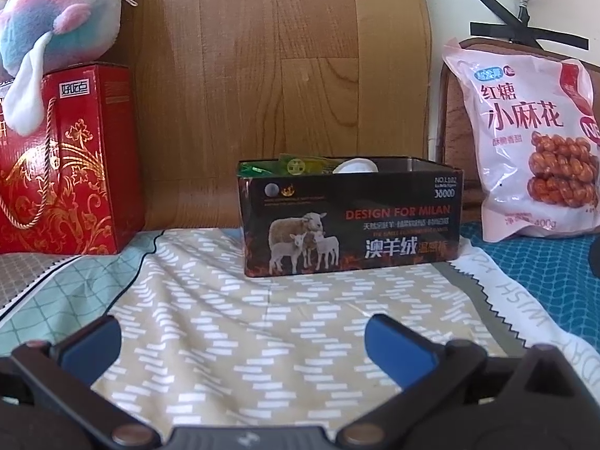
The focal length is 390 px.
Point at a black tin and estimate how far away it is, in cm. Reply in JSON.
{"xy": [351, 216], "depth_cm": 30.8}
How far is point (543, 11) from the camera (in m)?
0.363
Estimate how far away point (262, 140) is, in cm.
45.6
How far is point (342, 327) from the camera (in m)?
0.239
